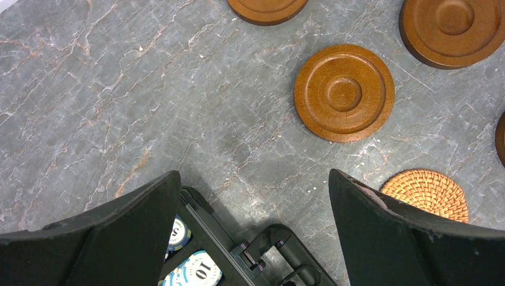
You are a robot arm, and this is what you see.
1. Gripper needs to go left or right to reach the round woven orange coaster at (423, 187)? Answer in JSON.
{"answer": "right"}
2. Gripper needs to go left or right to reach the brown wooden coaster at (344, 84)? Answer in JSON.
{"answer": "right"}
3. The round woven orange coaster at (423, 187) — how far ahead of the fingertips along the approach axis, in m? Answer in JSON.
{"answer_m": 0.059}
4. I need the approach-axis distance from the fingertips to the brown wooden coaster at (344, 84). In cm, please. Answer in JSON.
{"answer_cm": 15.5}
